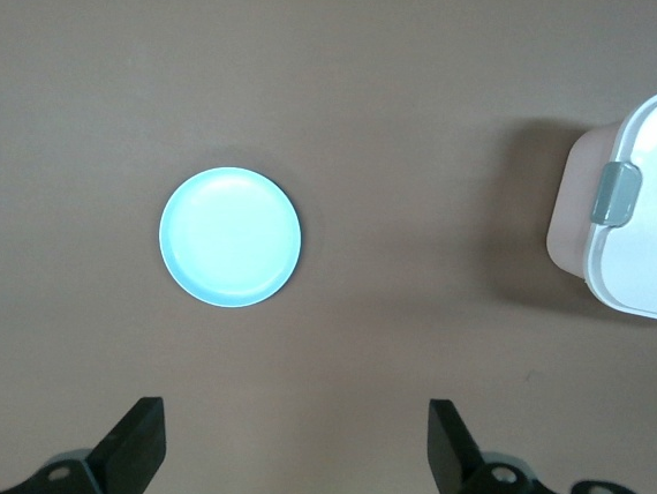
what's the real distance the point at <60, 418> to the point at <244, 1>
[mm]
630

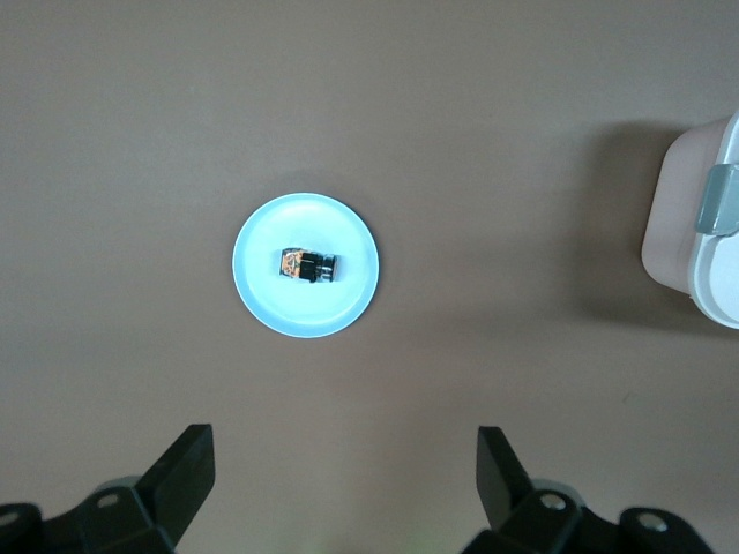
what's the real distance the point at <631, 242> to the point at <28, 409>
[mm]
857

